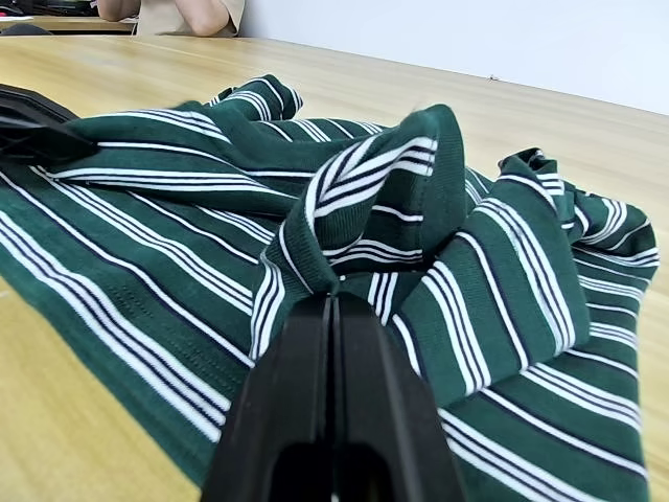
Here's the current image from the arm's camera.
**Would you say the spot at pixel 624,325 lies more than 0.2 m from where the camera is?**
Nope.

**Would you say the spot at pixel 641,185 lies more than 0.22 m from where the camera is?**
Yep.

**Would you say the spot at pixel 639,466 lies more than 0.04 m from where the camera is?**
Yep.

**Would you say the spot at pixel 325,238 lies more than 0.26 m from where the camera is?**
Nope.

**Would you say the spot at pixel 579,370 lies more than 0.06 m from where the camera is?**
Yep.

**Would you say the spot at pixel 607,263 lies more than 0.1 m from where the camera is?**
Yep.

